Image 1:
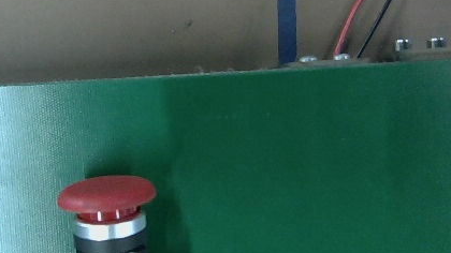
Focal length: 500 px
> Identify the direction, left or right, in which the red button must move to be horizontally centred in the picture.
right
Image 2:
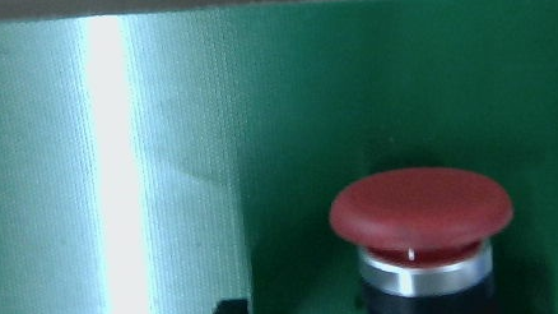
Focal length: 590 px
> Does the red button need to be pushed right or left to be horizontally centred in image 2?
left
